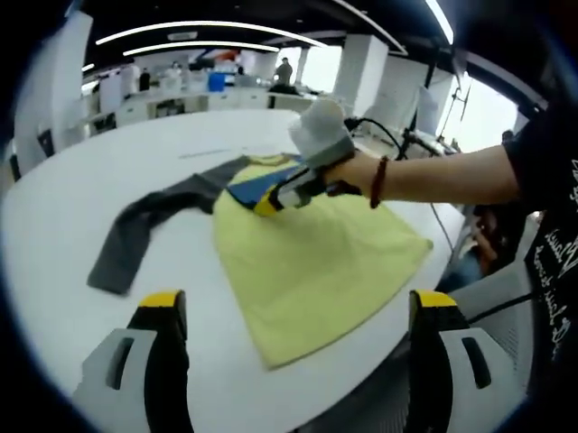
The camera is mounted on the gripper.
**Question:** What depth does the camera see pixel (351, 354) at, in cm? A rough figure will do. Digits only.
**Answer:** 16

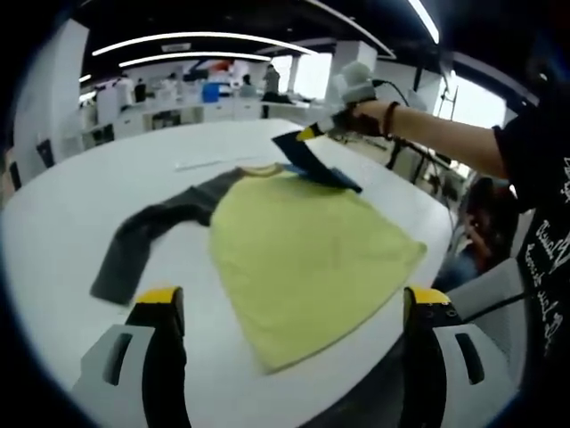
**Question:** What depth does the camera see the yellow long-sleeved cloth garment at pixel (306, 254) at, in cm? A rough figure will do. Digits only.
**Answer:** 29

